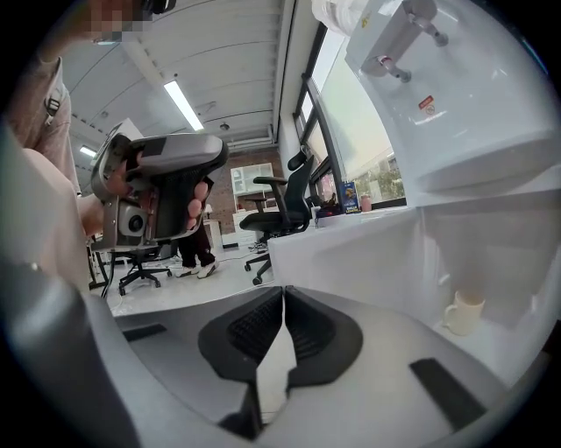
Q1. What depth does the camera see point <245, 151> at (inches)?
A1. Around 127.8 inches.

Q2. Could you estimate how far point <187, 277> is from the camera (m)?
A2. Around 1.194 meters.

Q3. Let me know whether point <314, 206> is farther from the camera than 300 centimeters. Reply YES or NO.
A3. NO.

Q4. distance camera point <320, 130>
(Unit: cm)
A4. Around 167.6 centimeters.

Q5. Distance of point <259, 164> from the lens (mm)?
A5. Around 3262 millimeters.

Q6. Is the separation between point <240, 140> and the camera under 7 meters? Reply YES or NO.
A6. YES.

